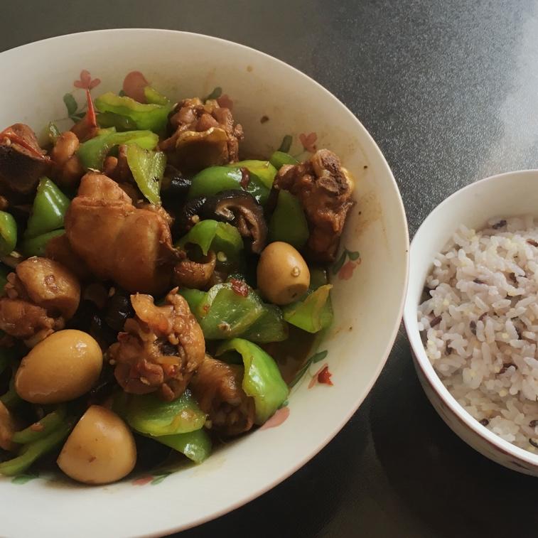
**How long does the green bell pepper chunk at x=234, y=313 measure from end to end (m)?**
0.042 meters

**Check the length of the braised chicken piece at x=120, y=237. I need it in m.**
0.048 meters

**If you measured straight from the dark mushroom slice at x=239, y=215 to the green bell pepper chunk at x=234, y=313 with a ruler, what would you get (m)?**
0.040 meters

